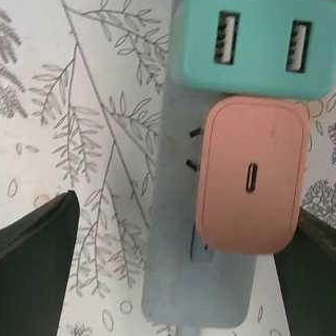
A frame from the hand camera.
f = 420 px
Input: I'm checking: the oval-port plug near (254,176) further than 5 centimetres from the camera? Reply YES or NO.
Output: YES.
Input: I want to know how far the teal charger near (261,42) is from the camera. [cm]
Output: Maybe 9.8 centimetres.
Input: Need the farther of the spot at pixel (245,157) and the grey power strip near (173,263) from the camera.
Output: That would be the grey power strip near (173,263).
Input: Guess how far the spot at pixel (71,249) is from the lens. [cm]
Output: Roughly 14.5 centimetres from the viewpoint.
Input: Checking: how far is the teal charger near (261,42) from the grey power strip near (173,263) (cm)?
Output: Estimated: 9.4 centimetres.
